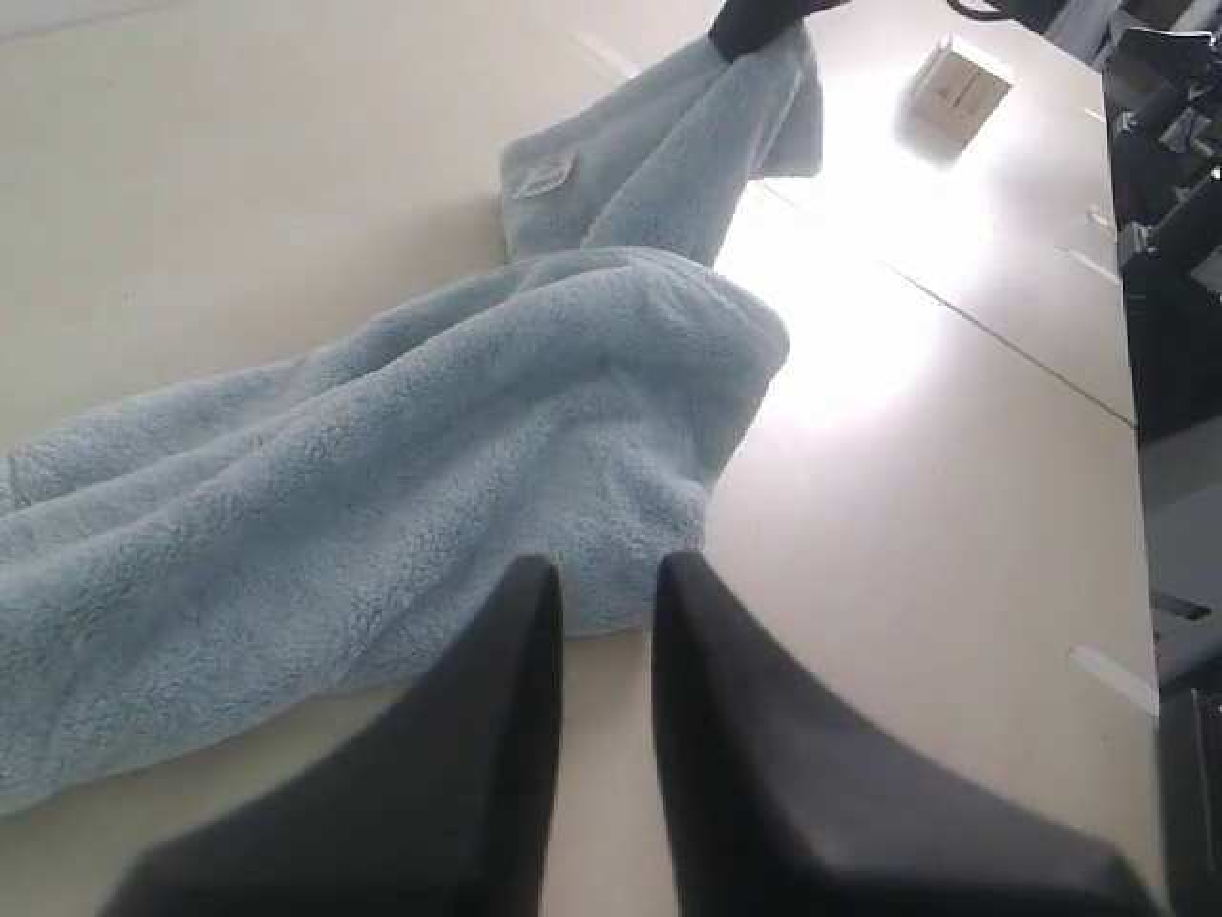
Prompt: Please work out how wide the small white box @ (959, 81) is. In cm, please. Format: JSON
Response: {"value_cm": 9.0}

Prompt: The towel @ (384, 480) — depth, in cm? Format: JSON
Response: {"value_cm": 31.0}

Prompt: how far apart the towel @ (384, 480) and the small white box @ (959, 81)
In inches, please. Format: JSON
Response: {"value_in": 37.3}

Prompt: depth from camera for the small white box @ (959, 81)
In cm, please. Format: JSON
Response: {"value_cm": 104.1}

